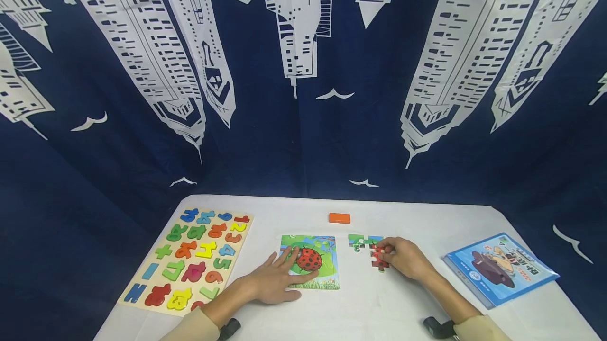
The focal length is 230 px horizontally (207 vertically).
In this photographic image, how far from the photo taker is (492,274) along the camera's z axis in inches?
20.04

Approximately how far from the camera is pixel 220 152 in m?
0.61

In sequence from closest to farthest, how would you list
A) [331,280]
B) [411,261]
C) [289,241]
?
[411,261]
[331,280]
[289,241]

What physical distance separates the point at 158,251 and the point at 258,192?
321 millimetres

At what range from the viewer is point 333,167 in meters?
0.63

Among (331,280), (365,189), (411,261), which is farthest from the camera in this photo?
(365,189)

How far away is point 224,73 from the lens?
0.42 metres

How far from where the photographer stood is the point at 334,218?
67.3 centimetres

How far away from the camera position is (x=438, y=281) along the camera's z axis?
43.6 cm

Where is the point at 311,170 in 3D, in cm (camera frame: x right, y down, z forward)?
(3.9, -0.2, 63.5)

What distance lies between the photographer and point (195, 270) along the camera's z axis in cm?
55.4

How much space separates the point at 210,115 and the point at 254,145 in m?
0.13

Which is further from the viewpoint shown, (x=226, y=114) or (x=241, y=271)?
(x=241, y=271)

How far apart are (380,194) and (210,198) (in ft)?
1.81

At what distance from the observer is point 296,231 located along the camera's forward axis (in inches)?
25.30

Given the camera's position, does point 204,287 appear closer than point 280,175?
Yes

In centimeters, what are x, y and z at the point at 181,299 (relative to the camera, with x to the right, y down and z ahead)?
(-25.8, 32.0, 50.3)

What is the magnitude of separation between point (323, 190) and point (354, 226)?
0.15 meters

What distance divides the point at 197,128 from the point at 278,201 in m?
0.35

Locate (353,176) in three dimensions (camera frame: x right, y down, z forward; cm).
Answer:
(16.1, 1.8, 65.3)

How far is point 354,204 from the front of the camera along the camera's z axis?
0.76 m

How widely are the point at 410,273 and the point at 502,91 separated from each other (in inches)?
16.65
